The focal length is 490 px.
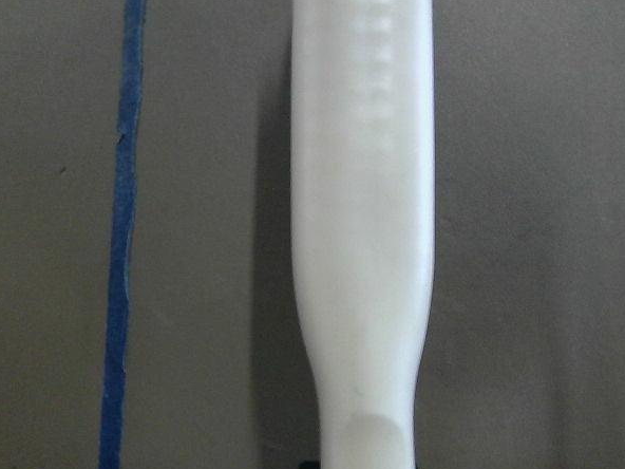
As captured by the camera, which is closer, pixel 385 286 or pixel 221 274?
pixel 385 286

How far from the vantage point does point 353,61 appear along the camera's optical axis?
137 mm

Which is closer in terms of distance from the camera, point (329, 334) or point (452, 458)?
point (329, 334)

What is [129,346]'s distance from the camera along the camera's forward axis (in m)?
0.21

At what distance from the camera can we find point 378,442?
126 millimetres

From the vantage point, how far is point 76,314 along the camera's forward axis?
0.706 feet

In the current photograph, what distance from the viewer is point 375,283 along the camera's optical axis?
0.13 metres

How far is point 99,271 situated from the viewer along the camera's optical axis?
21.4 centimetres

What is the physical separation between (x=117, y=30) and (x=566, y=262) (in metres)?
0.21

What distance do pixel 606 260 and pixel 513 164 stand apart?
0.05 m

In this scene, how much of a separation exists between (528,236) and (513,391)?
0.210ft

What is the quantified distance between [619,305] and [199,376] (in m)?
0.18

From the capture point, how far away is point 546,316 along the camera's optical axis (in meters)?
0.20

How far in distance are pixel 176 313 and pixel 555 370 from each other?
16.0 centimetres

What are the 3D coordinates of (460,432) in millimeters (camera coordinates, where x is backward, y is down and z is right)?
(-202, 82, 61)

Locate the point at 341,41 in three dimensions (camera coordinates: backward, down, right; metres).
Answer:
(-0.138, -0.055, 0.008)

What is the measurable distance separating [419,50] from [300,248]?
0.07m

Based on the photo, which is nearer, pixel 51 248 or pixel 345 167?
pixel 345 167

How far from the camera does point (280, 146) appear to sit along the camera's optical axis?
8.19 inches

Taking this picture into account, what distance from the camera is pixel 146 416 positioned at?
0.697 feet

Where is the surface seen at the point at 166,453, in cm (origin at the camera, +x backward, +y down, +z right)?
(-21.2, 9.4, -6.3)
